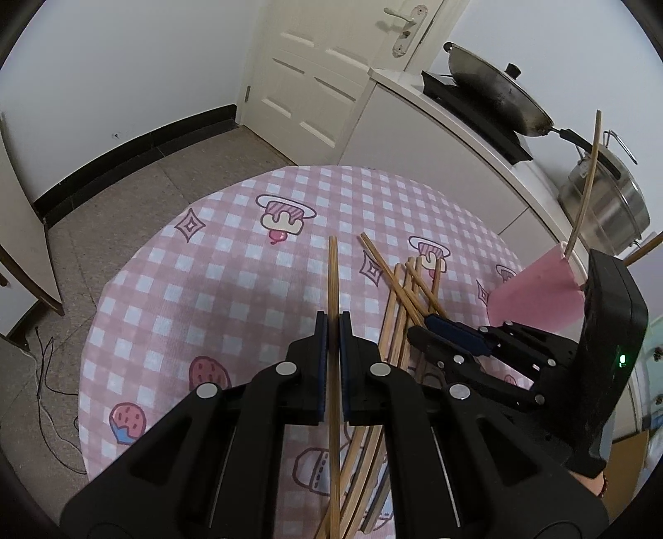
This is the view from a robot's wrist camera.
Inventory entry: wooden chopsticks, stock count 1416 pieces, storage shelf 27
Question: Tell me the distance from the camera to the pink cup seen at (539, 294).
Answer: 17.7 cm

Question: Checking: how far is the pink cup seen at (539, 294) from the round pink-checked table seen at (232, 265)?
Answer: 26.1 cm

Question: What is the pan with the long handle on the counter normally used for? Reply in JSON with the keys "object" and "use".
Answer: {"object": "pan", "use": "cooking or frying food"}

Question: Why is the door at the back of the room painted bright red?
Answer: It isn't red; it's white.

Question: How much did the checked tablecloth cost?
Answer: I can't tell the tablecloth's price from a photo.

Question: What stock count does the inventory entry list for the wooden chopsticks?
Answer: 1416 pieces

